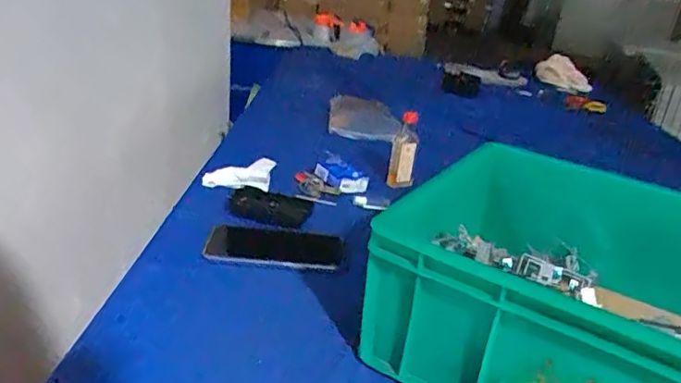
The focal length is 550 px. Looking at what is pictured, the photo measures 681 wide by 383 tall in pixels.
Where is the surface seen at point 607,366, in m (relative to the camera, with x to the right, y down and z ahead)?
(0.184, 0.121, 0.377)

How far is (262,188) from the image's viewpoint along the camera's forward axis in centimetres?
77.3

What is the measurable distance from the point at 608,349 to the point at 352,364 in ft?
0.751

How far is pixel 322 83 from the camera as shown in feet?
4.482

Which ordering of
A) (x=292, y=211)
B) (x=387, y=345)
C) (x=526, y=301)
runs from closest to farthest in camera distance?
(x=526, y=301), (x=387, y=345), (x=292, y=211)

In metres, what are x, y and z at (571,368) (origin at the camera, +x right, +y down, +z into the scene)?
(0.166, 0.128, 0.395)

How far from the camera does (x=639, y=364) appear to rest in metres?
0.362

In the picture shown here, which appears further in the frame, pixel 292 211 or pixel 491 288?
pixel 292 211

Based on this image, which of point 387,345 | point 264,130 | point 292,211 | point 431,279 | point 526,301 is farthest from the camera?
point 264,130

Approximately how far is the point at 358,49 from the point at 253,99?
32.7 centimetres

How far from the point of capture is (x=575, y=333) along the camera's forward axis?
0.380 meters

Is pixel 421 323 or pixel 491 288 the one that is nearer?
pixel 491 288

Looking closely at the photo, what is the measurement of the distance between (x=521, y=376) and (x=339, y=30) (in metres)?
1.395

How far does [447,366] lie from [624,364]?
141 millimetres

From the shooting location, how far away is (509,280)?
394 millimetres

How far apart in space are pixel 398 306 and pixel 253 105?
3.911 feet

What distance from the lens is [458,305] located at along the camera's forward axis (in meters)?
0.428

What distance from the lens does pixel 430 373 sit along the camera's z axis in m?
0.474

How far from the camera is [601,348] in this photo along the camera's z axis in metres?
0.372

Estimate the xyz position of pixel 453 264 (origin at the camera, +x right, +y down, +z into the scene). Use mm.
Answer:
(85, 55, 413)

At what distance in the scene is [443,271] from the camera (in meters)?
0.421

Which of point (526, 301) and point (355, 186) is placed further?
point (355, 186)

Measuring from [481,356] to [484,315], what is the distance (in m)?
0.043
